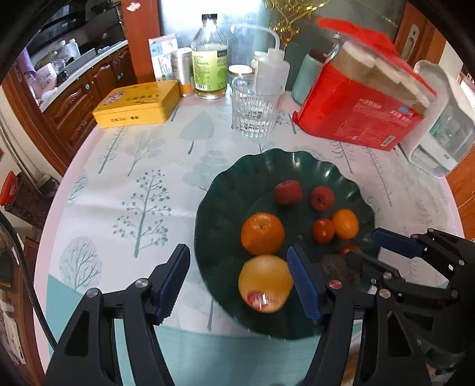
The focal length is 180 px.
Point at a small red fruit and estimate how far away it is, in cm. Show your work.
Location: (287, 193)
Opposite edges: (285, 181), (291, 204)
Span in the image = sqrt((291 - 285)**2 + (204 - 181)**2) = 24 px
Physical span ~ 2.8 cm
Distance from the camera = focal length * physical span / span in the image = 180 * 2.8 / 24 = 21.0 cm
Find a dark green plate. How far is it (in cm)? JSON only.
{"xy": [241, 192], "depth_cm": 22.9}
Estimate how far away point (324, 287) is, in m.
0.07
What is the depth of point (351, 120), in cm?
25.3
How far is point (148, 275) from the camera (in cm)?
18.4
